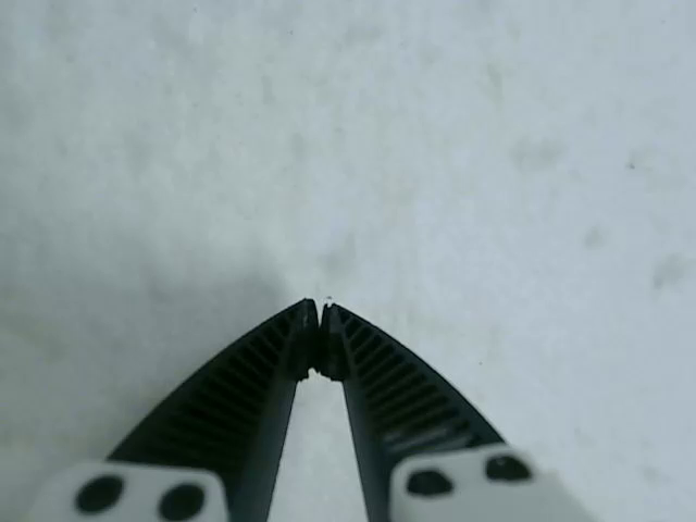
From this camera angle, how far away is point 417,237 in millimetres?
150

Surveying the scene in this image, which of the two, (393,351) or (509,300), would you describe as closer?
(393,351)

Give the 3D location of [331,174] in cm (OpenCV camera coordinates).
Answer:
(-0.8, -2.5, 14.3)

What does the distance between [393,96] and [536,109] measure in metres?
0.051

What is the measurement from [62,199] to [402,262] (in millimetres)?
93

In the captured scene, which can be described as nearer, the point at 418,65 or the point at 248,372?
the point at 248,372

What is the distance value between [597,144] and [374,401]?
0.130 meters

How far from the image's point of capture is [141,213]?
0.128 metres

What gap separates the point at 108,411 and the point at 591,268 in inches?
6.06

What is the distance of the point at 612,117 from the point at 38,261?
184 millimetres

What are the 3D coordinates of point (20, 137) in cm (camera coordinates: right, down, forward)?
(-8.4, -3.1, 12.2)

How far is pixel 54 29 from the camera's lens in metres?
0.124

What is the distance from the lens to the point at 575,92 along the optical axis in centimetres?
17.0

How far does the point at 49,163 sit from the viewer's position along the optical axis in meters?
0.123

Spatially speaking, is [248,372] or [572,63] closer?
[248,372]

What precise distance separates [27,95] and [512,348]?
15.4cm

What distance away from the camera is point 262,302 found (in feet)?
0.446

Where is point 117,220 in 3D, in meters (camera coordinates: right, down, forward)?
(-0.061, -0.011, 0.126)

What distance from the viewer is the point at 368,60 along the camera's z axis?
0.487 ft

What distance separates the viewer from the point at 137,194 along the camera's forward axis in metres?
0.128

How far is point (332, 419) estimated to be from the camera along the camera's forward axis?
14.0 centimetres
